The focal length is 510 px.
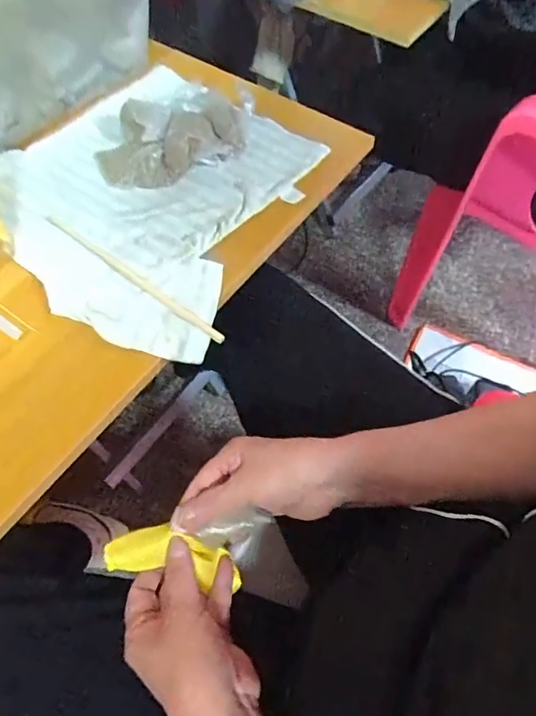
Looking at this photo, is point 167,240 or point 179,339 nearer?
point 179,339

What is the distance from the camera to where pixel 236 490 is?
367 mm

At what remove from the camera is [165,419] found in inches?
34.64

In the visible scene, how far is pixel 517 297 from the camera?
1072 millimetres

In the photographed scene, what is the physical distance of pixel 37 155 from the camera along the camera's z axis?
0.54 meters

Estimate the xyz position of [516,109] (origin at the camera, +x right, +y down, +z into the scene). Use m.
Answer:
(0.299, -0.299, 0.609)

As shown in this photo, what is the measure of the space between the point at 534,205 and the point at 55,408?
688mm

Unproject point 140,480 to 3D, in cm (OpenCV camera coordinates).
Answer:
(-21.2, 20.2, 83.8)

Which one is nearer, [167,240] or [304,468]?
[304,468]

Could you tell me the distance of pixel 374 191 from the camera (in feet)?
3.75

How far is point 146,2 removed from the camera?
0.56m

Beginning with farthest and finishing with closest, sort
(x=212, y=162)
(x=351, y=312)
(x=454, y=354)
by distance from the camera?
(x=351, y=312) > (x=454, y=354) > (x=212, y=162)

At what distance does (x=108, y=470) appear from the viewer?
814mm

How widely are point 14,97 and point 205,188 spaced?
0.24 metres

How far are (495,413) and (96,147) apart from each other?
49.1cm

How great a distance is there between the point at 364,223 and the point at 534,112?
0.57 m

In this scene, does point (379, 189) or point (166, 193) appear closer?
point (166, 193)

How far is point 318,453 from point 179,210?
11.27 inches

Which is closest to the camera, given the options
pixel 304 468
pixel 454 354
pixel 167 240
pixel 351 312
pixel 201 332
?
pixel 304 468

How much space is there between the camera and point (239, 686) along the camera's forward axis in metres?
0.31

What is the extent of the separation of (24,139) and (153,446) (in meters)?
0.50

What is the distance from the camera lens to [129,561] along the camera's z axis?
1.244 feet

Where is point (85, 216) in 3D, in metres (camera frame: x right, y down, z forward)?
(-0.183, -0.141, 0.506)
